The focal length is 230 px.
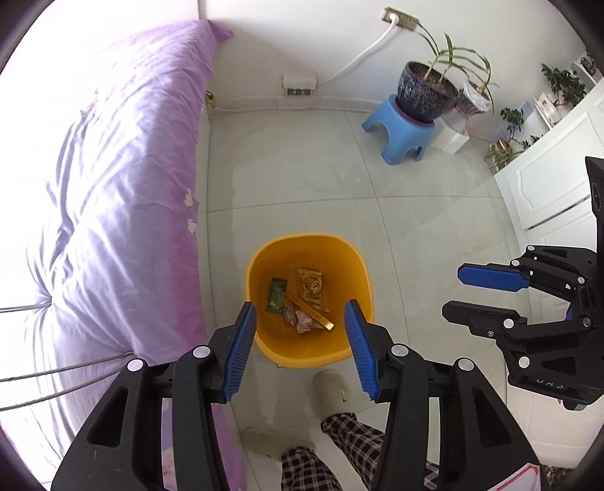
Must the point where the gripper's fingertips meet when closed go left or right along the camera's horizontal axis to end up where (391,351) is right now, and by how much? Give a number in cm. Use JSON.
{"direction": "right", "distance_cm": 3.3}

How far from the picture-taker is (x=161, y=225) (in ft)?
0.945

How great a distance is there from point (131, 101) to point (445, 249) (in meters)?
1.161

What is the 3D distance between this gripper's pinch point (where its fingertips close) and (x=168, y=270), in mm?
242

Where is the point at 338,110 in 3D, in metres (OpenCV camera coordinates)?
(0.192, -0.701, 1.017)

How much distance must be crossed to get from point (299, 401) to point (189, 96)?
90.3 centimetres

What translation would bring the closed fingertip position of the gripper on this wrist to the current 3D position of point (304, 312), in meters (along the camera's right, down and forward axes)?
(0.008, 0.119, 0.415)

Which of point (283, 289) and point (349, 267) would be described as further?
point (283, 289)

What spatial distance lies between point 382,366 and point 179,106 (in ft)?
1.668

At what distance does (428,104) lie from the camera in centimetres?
63.8

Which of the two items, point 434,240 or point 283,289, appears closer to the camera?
point 283,289

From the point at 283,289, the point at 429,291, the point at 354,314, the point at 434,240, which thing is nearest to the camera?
the point at 354,314

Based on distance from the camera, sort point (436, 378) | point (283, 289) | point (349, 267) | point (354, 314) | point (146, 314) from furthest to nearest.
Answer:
point (283, 289), point (349, 267), point (146, 314), point (354, 314), point (436, 378)

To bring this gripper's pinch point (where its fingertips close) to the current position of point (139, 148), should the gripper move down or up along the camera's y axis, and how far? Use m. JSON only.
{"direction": "up", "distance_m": 0.191}

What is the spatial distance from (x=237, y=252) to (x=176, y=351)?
513 mm

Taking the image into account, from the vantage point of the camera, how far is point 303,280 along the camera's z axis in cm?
57.9

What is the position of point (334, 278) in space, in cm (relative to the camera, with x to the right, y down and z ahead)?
(7.8, 6.9, 53.0)

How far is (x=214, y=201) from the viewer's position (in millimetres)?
787

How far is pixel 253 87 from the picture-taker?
81.6 cm

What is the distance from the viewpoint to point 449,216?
0.924 metres

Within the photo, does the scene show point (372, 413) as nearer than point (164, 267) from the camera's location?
No

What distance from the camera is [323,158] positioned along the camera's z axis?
0.903m

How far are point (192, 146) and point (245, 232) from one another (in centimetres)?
39.7

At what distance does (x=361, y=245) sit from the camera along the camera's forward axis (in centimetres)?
81.5

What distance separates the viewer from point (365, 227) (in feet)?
2.746

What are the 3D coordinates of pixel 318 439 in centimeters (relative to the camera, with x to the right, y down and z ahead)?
(6.1, 65.8, 59.6)

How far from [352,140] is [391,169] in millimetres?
222
